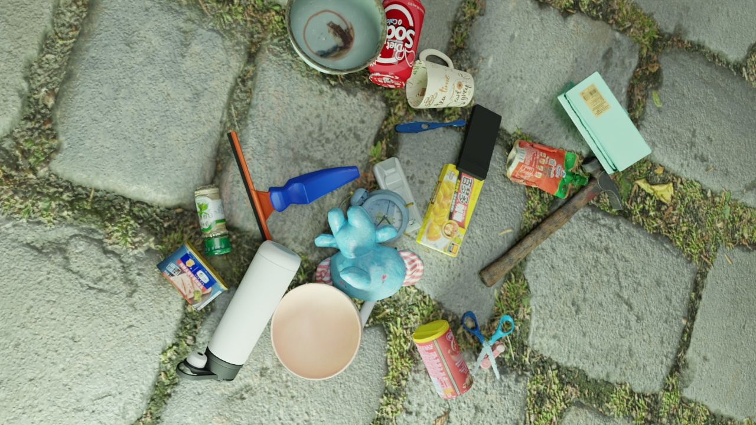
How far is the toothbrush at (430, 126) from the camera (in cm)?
96.5
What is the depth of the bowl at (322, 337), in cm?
87.0
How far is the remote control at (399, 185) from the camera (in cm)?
94.4
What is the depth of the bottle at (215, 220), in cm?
85.0
